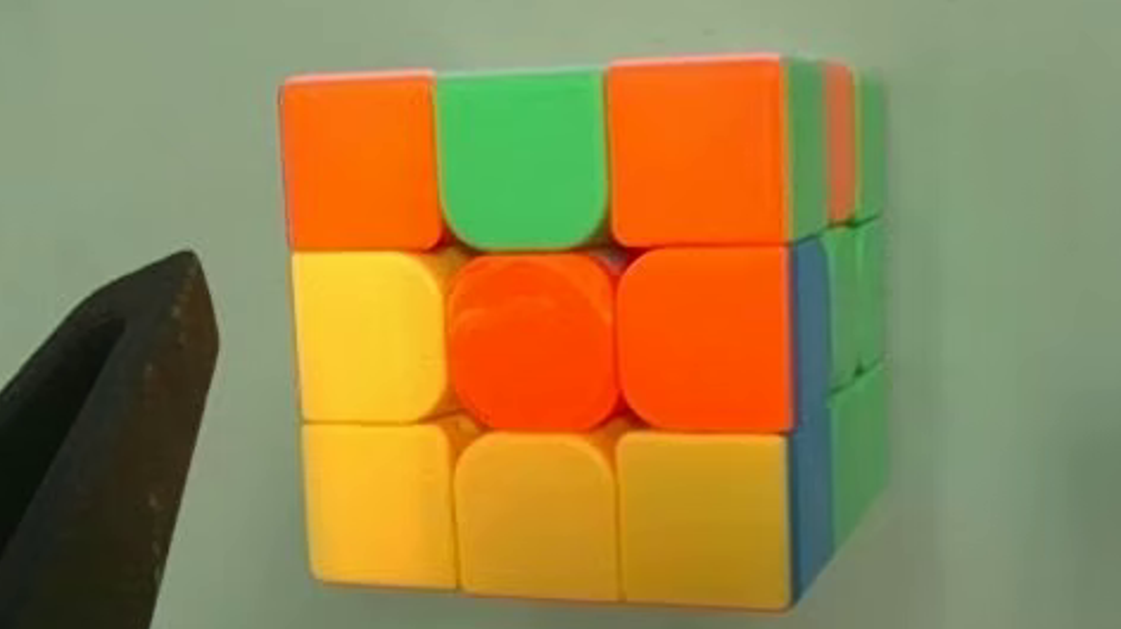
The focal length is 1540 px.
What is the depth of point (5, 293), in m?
0.244
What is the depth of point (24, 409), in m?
0.101
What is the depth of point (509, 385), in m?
0.159
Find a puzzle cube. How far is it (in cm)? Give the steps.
Location: (585, 236)
Edge pixels: (582, 68), (586, 602)
Size in pixels = √((586 − 582)² + (602 − 68)²) = 534 px
Real size ≈ 5.5 cm
Depth = focal length × real size / size in pixels = 1540 × 5.5 / 534 = 15.9 cm
